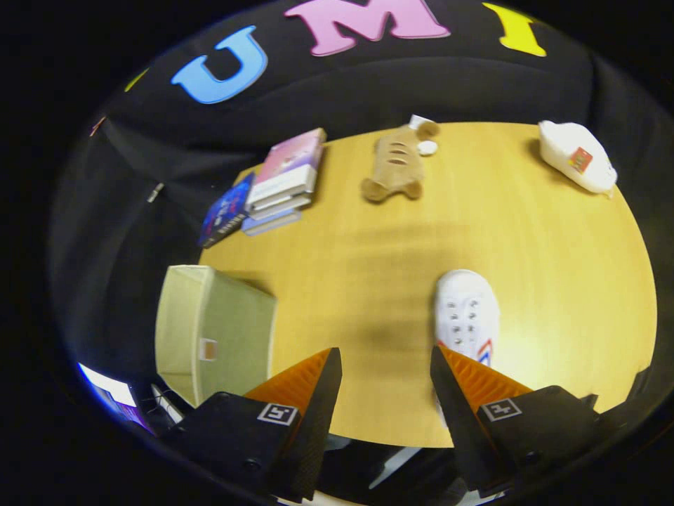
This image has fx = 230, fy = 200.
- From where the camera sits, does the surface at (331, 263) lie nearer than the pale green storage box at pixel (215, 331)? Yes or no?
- no
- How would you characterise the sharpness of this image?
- Somewhat soft and slightly blurry.
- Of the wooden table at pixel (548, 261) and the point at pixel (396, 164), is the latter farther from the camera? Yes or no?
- yes
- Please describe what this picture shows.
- A wide-angle view shows a two-fingered gripper above a wooden table holding a white shoe, a pale green box, a stack of books, a tan object and a white object, with large colourful letters on a dark surface beyond.
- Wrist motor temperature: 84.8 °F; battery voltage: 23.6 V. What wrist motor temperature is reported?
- 84.8 °F.
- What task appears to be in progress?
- The gripper appears to be reaching for the white shoe on the table.
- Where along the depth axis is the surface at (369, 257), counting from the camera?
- 38.6 cm
